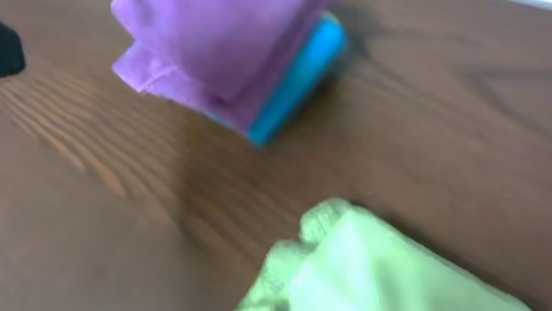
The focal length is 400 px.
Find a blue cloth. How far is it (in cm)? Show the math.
Location: (300, 71)
Edge pixels: (261, 145), (340, 22)
Size in the image = sqrt((340 - 261)^2 + (145 - 22)^2) = 146 px
Physical size: about 11.8 cm
Depth = focal length * physical size / size in the image = 400 * 11.8 / 146 = 32.3 cm
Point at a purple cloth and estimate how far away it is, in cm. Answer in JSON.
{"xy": [220, 45], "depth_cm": 30.2}
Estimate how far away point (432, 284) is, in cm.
23.0
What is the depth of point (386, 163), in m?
0.32
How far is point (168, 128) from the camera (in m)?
0.38
